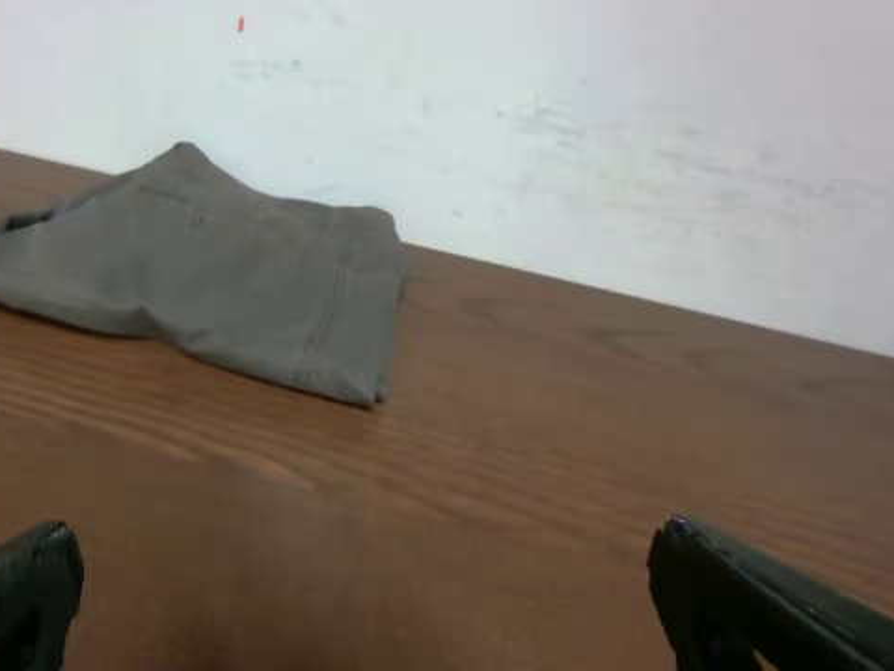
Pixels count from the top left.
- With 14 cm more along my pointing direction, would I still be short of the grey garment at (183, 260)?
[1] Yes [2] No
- 1
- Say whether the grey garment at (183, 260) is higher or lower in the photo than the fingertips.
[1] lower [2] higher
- 2
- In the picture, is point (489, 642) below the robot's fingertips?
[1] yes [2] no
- 1
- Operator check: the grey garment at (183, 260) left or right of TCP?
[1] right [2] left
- 2
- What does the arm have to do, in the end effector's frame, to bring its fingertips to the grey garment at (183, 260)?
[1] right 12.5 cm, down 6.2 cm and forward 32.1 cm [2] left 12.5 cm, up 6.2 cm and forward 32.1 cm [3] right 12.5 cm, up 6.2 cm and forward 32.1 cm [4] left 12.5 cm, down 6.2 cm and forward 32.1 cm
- 4
